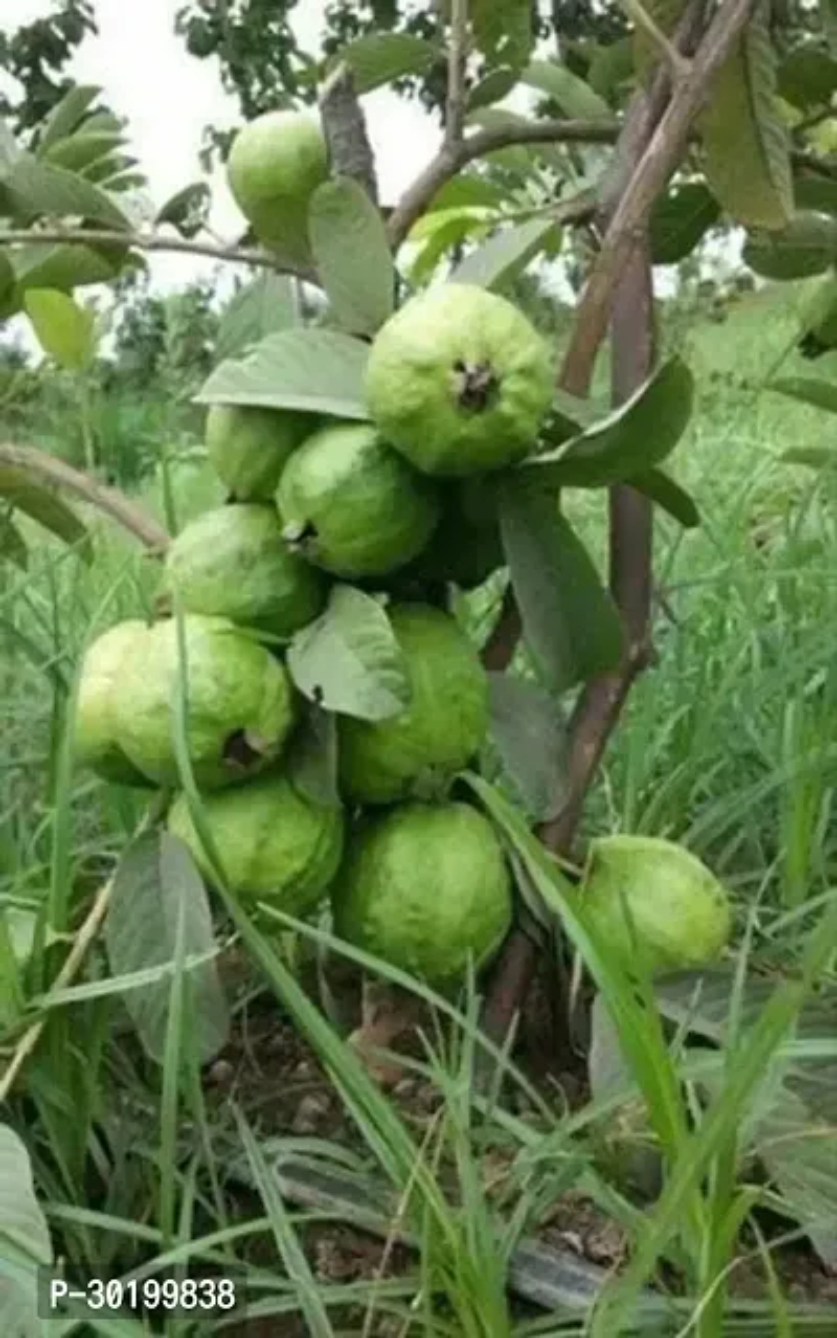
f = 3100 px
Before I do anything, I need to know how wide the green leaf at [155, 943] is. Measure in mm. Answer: about 45mm
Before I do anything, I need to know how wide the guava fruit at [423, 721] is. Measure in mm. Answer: about 82mm
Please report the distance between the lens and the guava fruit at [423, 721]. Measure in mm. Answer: about 1280mm
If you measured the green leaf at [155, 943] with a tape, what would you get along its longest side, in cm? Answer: about 9.7cm
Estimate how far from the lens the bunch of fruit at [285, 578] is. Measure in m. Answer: about 1.294m
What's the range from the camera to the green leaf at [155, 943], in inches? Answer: about 50.6in
